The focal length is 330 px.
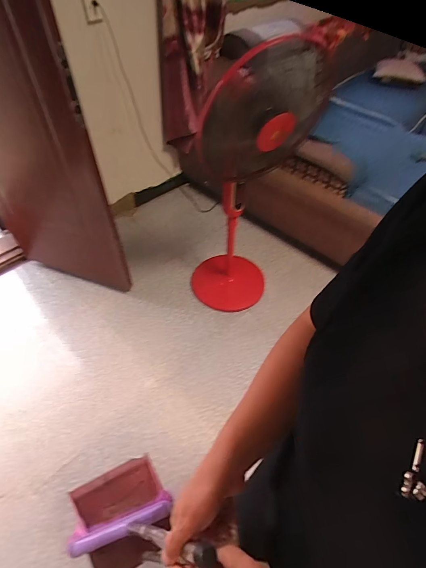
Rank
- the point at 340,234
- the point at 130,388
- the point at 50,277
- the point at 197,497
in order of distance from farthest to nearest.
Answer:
the point at 50,277 → the point at 340,234 → the point at 130,388 → the point at 197,497

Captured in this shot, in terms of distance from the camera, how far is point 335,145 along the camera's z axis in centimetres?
181.9

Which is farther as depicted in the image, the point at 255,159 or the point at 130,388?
the point at 130,388

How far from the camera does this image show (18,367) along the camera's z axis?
156.9 cm

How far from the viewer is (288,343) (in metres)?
0.441

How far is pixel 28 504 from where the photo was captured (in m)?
1.179

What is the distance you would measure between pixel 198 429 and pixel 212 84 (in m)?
1.823

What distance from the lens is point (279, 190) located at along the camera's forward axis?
5.419 ft

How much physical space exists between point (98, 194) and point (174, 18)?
37.51 inches

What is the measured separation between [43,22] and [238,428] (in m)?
1.096

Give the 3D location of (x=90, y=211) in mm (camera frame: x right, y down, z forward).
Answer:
(-547, -321, 1449)

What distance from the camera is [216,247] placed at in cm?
211.6

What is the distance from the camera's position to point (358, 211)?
5.301ft

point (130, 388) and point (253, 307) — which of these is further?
point (253, 307)

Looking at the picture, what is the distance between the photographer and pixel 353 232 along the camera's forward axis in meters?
1.640

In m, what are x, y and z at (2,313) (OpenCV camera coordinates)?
(-1.160, 0.161, 1.791)

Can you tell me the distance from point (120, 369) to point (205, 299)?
542 millimetres

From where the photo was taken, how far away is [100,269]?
1.663m

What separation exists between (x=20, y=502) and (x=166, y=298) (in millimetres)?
1042

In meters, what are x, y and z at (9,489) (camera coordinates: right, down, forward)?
(-0.753, 0.759, 1.204)

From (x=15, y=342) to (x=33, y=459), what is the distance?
62.5 cm

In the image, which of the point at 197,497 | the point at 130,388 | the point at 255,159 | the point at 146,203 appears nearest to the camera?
the point at 197,497

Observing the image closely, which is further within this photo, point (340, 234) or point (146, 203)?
point (146, 203)
